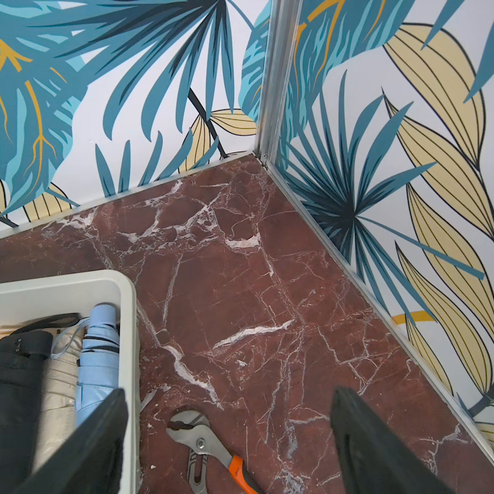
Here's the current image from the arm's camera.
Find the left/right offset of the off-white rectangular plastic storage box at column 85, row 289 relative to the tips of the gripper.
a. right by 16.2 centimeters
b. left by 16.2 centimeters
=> b
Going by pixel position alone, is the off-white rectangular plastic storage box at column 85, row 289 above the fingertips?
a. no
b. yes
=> b
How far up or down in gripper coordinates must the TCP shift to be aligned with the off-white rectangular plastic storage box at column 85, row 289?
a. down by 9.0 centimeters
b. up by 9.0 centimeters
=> a
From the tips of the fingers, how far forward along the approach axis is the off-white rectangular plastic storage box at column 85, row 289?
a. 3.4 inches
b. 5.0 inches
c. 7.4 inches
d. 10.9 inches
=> c
